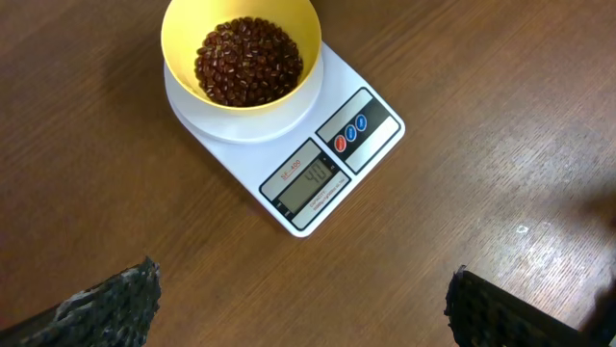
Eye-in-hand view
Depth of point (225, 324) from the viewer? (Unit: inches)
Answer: 10.9 inches
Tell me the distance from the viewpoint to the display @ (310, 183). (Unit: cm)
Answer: 28.6 centimeters
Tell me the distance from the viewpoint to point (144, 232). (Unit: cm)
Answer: 28.7 centimeters
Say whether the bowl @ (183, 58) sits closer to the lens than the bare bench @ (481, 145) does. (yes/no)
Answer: yes
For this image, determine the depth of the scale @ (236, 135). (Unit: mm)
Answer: 270 millimeters
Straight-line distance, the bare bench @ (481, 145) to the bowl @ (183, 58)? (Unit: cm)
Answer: 29.8 centimeters
